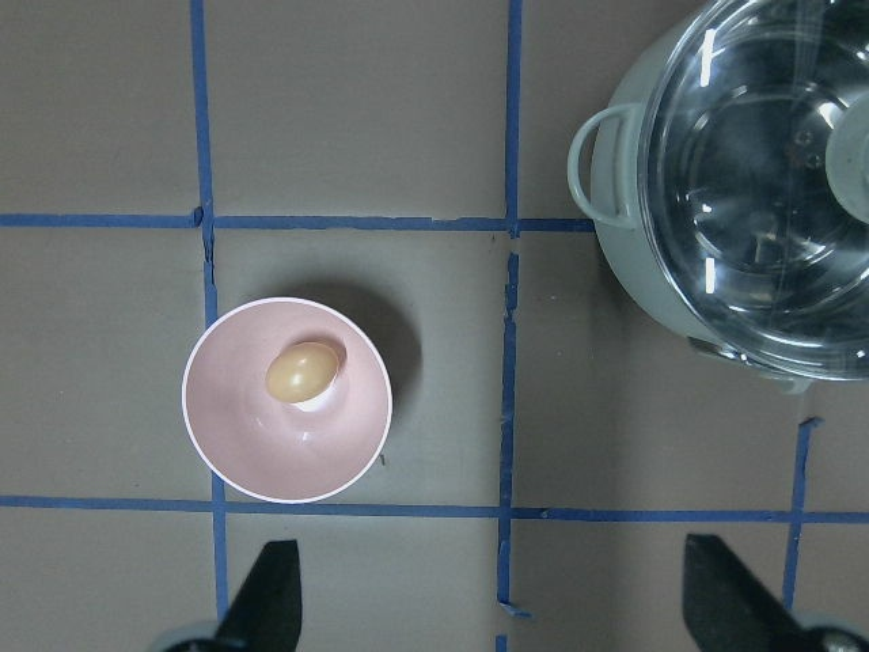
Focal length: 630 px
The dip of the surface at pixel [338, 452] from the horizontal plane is 67°.
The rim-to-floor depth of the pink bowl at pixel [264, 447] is 6.4cm.
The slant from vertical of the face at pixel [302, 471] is 17°.
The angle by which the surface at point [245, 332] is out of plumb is 25°.
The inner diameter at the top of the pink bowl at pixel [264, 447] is 14.0cm.
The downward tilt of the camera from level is 81°.
